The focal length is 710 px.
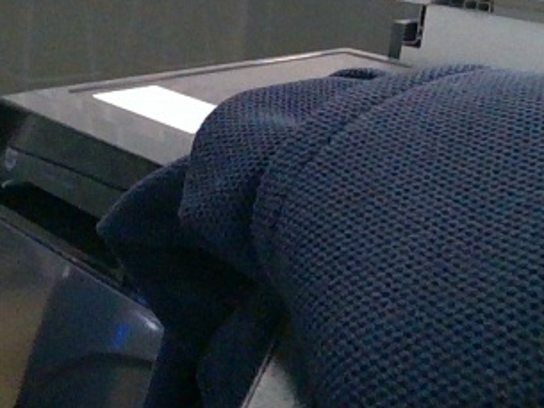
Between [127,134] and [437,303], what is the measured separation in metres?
0.462

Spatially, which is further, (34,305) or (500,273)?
(34,305)

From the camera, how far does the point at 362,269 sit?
6.9 centimetres

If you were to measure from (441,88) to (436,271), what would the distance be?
0.079 feet

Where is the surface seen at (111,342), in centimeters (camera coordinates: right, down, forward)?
(-11.3, 9.7, 51.1)

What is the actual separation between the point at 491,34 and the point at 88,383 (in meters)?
0.612

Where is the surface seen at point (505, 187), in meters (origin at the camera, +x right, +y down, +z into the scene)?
(0.023, -0.002, 0.070)

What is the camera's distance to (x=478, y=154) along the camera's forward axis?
7.3cm

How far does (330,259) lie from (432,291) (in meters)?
0.011

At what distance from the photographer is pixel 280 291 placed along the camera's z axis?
0.078 meters

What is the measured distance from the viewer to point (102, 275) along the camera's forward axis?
0.503 meters

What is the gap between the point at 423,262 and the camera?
6.7 centimetres

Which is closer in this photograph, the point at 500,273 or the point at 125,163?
the point at 500,273

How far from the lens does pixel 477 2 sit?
0.854m

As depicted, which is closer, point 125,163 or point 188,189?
point 188,189

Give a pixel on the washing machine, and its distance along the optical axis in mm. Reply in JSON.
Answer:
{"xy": [111, 145], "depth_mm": 483}

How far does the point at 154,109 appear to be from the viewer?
576 mm

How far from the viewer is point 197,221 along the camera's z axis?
96 mm

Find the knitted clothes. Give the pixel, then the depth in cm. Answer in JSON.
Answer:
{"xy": [503, 266], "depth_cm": 6.6}
